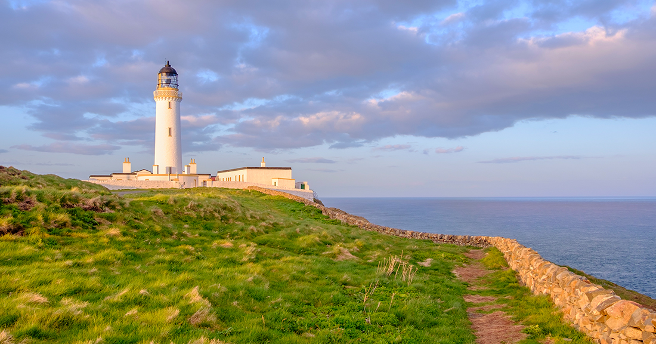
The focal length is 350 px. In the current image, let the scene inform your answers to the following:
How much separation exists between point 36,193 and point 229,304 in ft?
33.2

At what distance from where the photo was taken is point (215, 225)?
1809 cm

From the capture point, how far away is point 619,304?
7.21m

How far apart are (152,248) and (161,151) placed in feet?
182

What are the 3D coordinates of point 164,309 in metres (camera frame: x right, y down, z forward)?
(-3.28, 2.74, 7.06)

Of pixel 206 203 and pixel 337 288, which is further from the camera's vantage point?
pixel 206 203

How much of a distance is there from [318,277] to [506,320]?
19.4ft

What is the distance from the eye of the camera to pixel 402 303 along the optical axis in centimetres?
1045

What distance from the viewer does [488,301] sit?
1277 centimetres

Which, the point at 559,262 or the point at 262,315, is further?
the point at 559,262

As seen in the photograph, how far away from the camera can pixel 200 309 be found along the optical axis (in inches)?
289

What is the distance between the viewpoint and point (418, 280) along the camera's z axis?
1392 cm

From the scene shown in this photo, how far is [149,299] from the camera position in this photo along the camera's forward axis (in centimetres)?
758

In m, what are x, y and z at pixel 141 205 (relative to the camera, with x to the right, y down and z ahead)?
(-9.15, 1.62, 17.23)

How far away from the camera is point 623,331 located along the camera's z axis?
6.85 metres

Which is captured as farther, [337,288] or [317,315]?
[337,288]

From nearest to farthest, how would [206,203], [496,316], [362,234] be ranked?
[496,316]
[206,203]
[362,234]

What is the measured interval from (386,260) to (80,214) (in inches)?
516

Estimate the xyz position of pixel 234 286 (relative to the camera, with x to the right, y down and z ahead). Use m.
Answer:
(-2.45, 2.99, 9.23)

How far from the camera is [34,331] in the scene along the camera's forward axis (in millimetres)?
5617

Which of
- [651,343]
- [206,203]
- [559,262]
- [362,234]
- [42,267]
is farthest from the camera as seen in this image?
[559,262]

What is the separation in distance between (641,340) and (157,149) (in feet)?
220

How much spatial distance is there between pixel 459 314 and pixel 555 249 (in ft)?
154
